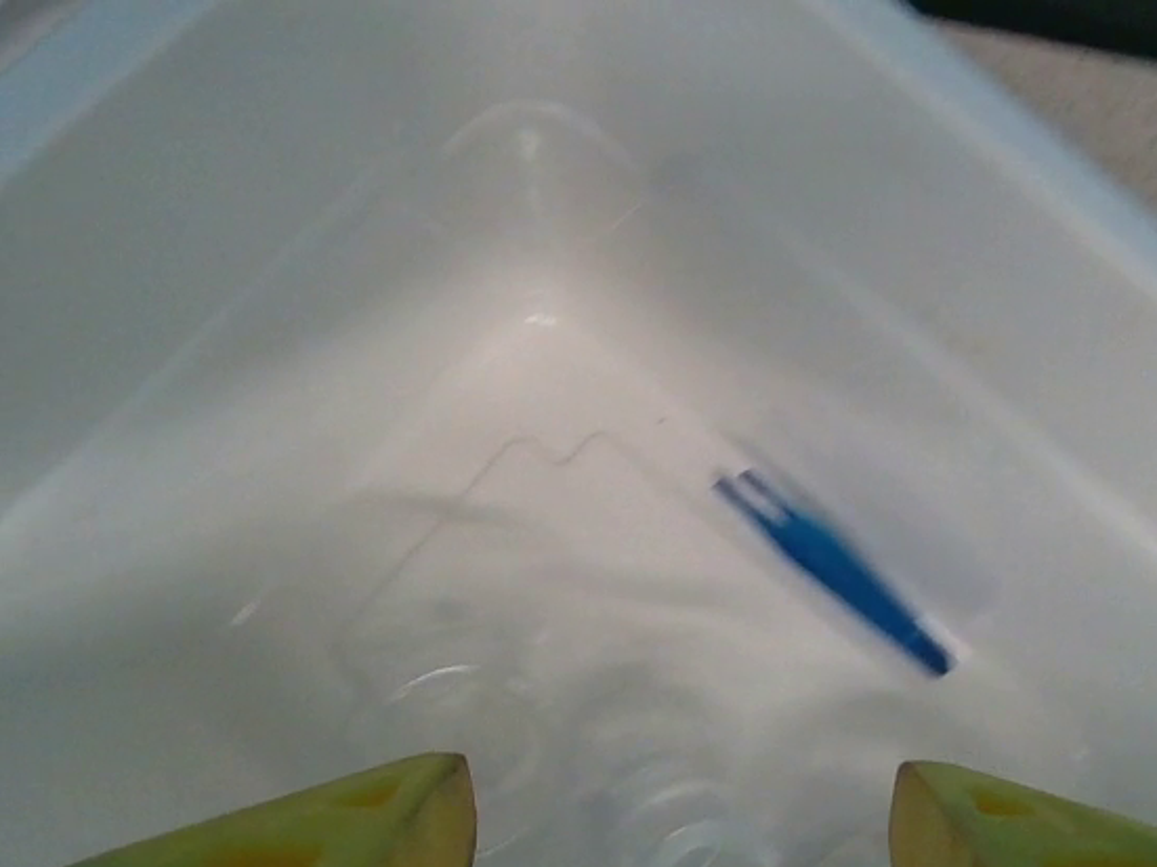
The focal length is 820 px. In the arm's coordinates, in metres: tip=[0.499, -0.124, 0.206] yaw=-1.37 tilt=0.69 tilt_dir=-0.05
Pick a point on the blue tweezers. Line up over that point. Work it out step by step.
Blue tweezers: pixel (834, 574)
Spot straight below the gripper: (575, 712)
Offset right in the picture ≈ 0.091 m
Offset up in the picture ≈ 0.048 m
Picture right, in the arm's axes = (cos(yaw), sin(yaw)) = (cos(-1.37), sin(-1.37)) = (0.199, -0.980)
Picture up, in the arm's axes = (-sin(yaw), cos(yaw)) = (0.980, 0.199)
Move = offset right × picture right + offset up × picture up = 0.091 × (0.199, -0.980) + 0.048 × (0.980, 0.199) = (0.065, -0.080) m
New position = tip + move = (0.499, -0.124) + (0.065, -0.080) = (0.564, -0.204) m
Distance to move = √(0.065² + (-0.080)²) = 0.103 m
Lined up before the move (within 0.02 m)? 0.103 ≥ 0.02, so no
